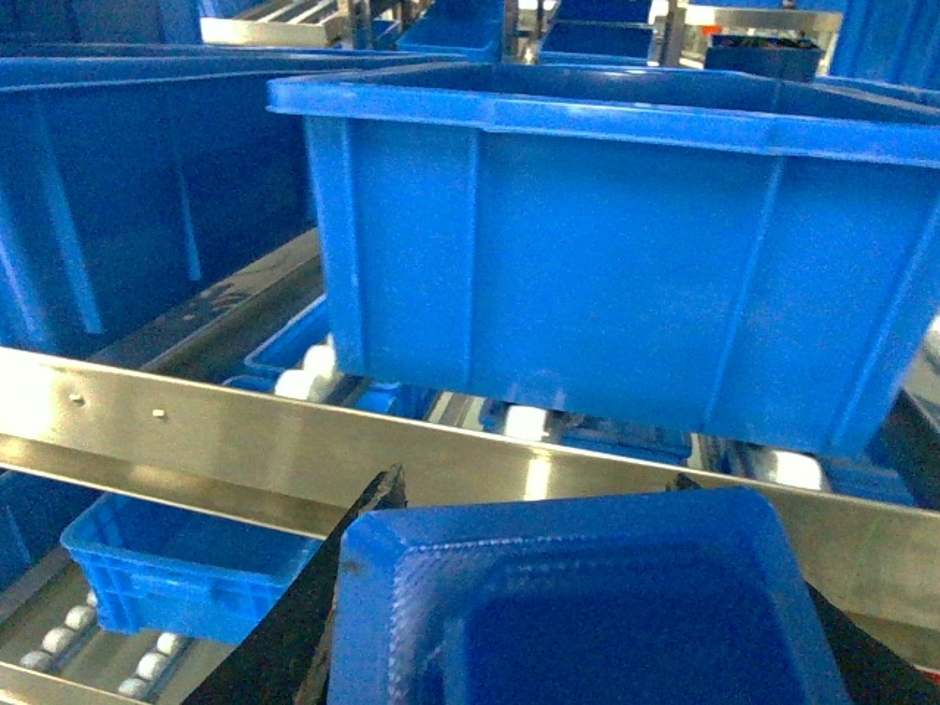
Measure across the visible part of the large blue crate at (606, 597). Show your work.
True span ≈ 4.9 cm
Edges: (338, 597), (808, 597)
Apparent span = 808 - 338 = 470 px
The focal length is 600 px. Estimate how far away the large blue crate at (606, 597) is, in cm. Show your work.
Distance from the camera = focal length * true span / apparent span = 600 * 4.9 / 470 = 6.3 cm
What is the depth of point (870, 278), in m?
0.271
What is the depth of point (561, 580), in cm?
6.2
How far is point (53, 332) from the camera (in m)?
0.363
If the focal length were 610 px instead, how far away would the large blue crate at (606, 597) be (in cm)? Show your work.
Distance from the camera = focal length * true span / apparent span = 610 * 4.9 / 470 = 6.4 cm
